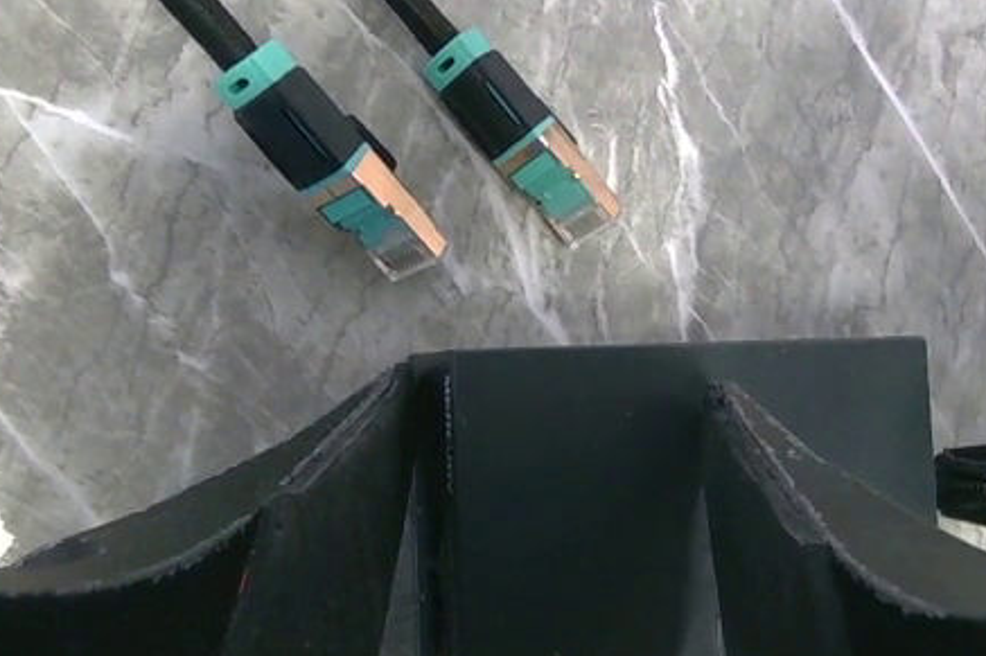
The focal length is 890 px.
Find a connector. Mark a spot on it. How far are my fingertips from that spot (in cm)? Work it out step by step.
Where the fingertips would meet: at (559, 397), depth: about 14.9 cm
Connector: at (319, 145), depth: about 13.5 cm
Forward = object depth - fingertip depth = 13.5 - 14.9 = -1.4 cm
Right of the fingertips: about -3.6 cm
Down from the fingertips: about -4.0 cm
Distance = sqrt(forward^2 + right^2 + down^2) = sqrt((-1.4)^2 + (-3.6)^2 + (-4.0)^2) = 5.6 cm
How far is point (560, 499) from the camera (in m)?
0.13
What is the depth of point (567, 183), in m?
0.16
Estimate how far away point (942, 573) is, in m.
0.07
